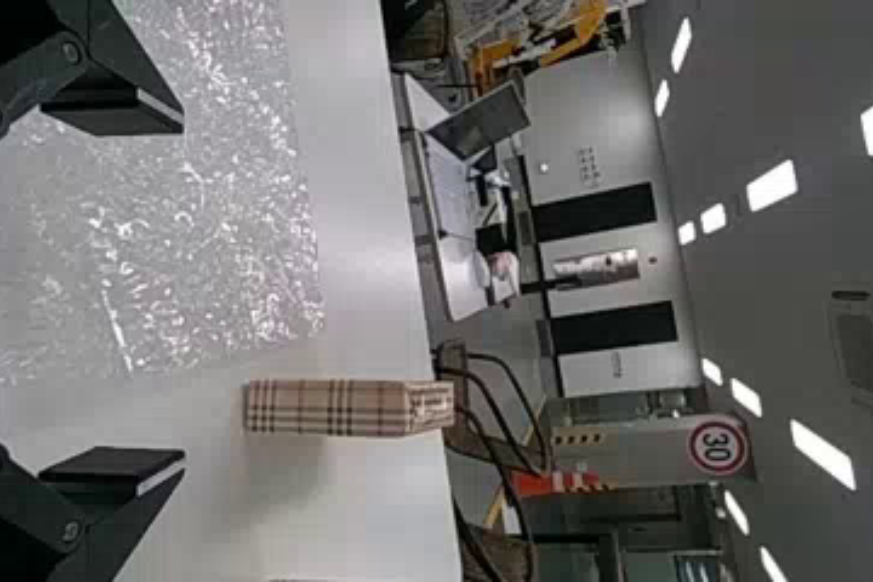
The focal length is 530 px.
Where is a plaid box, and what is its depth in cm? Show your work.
Location: (343, 408)
Edge pixels: (348, 434), (349, 378)
Span in pixels = √((349 - 348)² + (434 - 378)²) = 56 px
Real span ≈ 3.1 cm
Distance from the camera = focal length × real span / span in pixels = 530 × 3.1 / 56 = 29.3 cm
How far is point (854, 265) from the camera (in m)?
3.525
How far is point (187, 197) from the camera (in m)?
0.269
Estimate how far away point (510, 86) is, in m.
1.190
